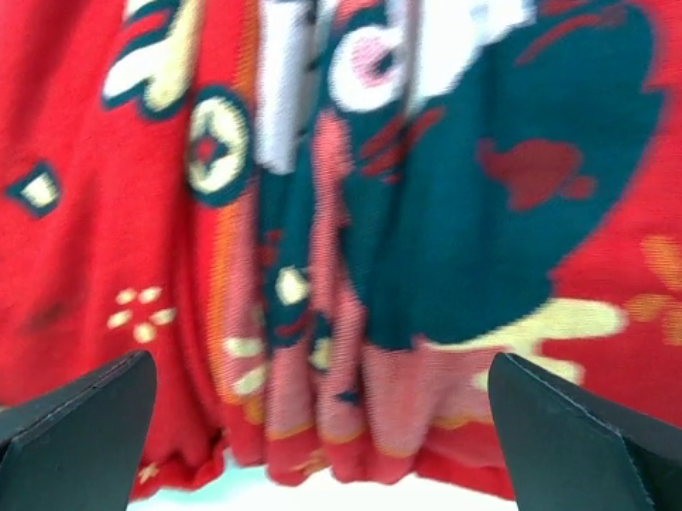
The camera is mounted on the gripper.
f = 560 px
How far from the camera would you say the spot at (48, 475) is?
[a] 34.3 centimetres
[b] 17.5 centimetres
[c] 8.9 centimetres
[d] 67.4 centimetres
[c]
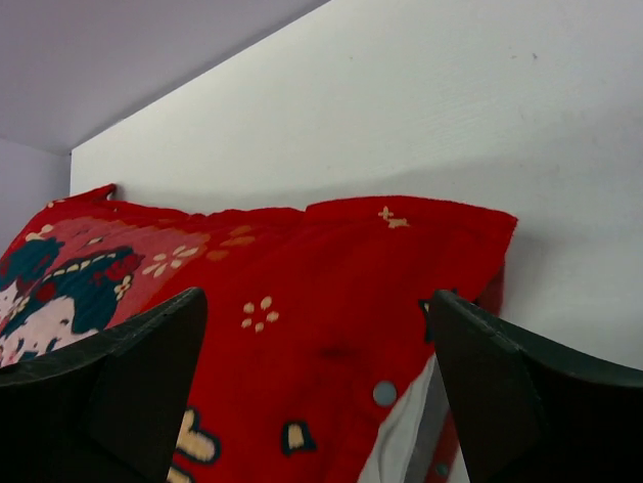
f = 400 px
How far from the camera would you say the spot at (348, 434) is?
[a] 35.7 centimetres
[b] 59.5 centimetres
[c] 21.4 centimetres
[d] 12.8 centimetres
[c]
